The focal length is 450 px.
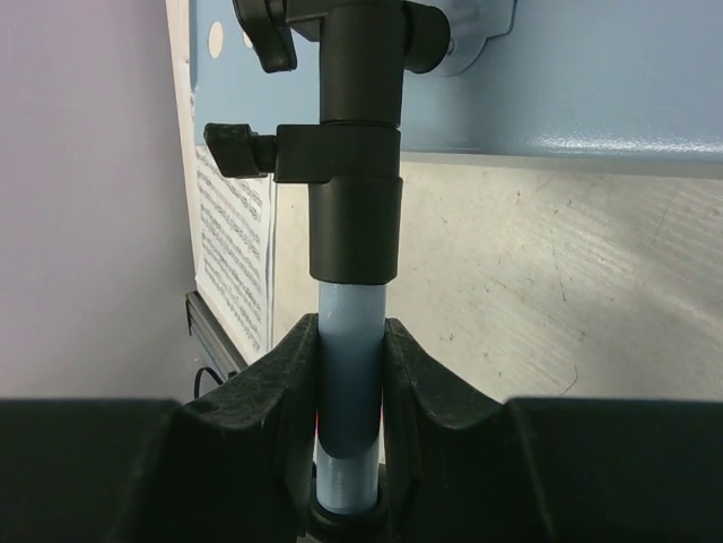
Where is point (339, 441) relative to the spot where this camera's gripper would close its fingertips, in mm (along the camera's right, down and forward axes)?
(-3, 30, -23)

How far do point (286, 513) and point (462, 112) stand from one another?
0.162 metres

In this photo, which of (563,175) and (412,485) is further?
(563,175)

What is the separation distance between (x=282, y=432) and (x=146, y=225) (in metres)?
0.655

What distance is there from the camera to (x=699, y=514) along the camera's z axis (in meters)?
0.029

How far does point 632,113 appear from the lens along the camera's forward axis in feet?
0.458

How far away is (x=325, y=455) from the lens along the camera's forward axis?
0.129 m

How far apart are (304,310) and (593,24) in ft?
0.991

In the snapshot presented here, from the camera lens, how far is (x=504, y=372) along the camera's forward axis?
8.72 inches

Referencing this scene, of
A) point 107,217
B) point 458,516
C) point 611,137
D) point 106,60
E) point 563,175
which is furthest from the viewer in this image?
point 107,217

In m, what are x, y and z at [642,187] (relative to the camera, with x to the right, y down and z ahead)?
(0.096, -0.028, 0.149)

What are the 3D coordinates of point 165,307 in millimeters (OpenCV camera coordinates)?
(-321, 62, 734)

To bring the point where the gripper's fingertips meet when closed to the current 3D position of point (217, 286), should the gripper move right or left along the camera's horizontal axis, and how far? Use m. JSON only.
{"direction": "left", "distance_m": 0.186}

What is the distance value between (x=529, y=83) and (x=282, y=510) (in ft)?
0.522

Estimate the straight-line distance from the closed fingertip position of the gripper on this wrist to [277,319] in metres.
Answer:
0.315

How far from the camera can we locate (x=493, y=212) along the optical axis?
0.664 ft

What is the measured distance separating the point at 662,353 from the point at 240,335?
1.591ft

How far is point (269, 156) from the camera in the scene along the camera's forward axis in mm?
118

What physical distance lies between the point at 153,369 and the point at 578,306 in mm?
768

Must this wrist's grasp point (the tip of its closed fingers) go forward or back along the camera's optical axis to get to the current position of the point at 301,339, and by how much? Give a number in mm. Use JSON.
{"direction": "back", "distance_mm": 34}

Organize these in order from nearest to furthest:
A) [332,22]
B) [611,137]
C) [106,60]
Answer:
1. [332,22]
2. [611,137]
3. [106,60]

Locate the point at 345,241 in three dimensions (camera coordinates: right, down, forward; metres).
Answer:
(-0.004, -0.007, 0.116)

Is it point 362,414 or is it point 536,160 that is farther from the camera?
point 536,160

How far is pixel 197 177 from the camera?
54.7 centimetres

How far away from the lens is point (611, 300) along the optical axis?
168 millimetres

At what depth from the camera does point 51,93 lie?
1.672 ft
